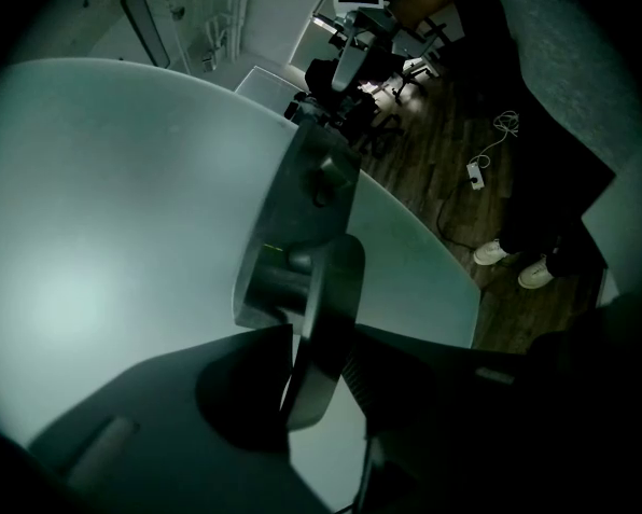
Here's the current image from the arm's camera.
Depth estimate for the handle at column 326, row 320, please. In cm, please. Format: JSON
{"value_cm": 8.0}

Looking at this photo, what's the depth of pixel column 403, row 108 (cm)? Format: JSON
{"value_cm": 143.9}

Say the depth of pixel column 452, row 179. In cm, please. Format: JSON
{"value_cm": 88.9}

Depth to pixel column 414, row 116, please. In cm, please. Format: JSON
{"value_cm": 127.4}

how far away is the handle at column 326, row 320 from pixel column 392, row 183
In cm, please. Format: JSON
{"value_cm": 162.9}

ok so pixel column 418, row 189 and pixel column 447, row 206, which one is further away from the camera in this shot
Format: JSON
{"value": "pixel column 418, row 189"}

Checking: how far is pixel column 378, row 112 from my camera right now (cm)? Format: JSON
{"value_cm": 182.1}

how far is it pixel column 378, row 112 to pixel column 447, row 206
In cm, please. Format: JSON
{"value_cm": 202.1}

